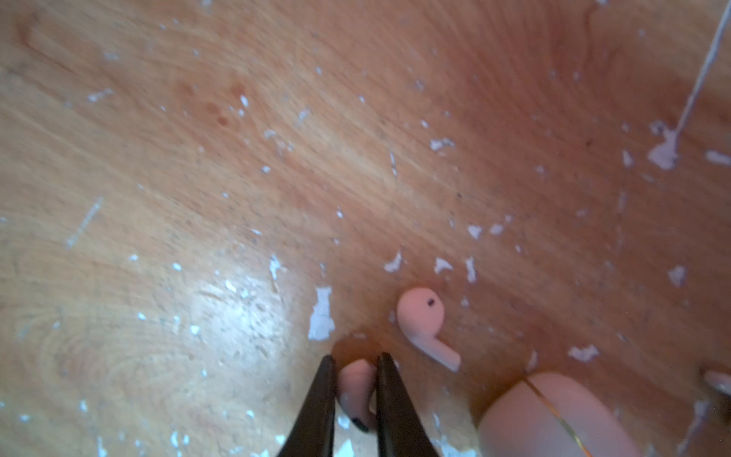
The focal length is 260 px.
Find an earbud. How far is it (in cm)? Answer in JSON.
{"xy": [420, 308], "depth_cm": 8.8}
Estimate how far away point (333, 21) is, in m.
0.092
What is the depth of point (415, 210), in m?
0.096
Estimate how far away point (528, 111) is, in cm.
9.4
